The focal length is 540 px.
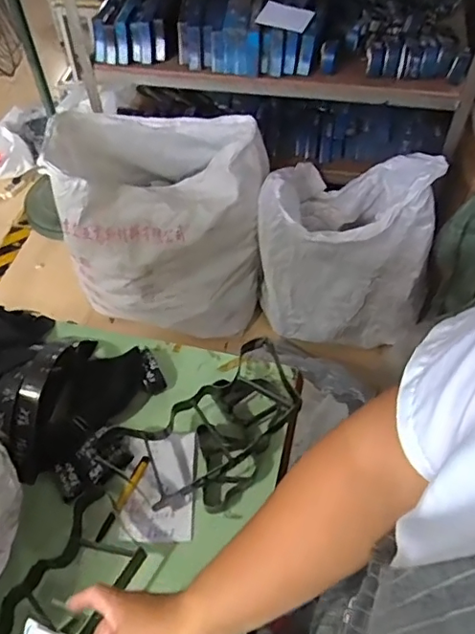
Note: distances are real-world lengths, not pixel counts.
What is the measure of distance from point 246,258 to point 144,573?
1079 mm

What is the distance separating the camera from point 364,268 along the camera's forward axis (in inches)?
66.68

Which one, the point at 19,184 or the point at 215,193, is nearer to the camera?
the point at 215,193

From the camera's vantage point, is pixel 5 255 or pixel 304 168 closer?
pixel 304 168

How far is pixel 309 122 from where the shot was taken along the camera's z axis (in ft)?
5.592

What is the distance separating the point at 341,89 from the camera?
4.857 ft

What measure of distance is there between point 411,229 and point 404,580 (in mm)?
1342

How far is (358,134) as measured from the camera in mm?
1688

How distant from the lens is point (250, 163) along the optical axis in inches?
57.40

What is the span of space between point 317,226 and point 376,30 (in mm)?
584

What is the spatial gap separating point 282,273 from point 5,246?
1.104 meters

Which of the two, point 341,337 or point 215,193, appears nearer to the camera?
point 215,193

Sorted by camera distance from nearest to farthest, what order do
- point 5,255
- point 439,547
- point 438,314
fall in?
point 439,547 → point 438,314 → point 5,255

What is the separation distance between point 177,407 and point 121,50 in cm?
105.0

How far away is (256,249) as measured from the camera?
5.412 ft

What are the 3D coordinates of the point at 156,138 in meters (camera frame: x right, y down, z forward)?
(-0.242, -0.536, 1.589)

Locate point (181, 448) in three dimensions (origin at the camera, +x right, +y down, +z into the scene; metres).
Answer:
(-0.086, 0.202, 0.827)

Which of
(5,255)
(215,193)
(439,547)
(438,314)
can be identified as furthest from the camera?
(5,255)

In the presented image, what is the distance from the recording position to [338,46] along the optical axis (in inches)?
52.22

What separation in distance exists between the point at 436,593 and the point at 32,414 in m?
0.657

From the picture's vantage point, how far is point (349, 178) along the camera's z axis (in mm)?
1762

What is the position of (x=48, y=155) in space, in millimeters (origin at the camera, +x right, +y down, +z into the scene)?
(-503, -431, 1405)

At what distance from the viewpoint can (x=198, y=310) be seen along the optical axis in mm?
1758
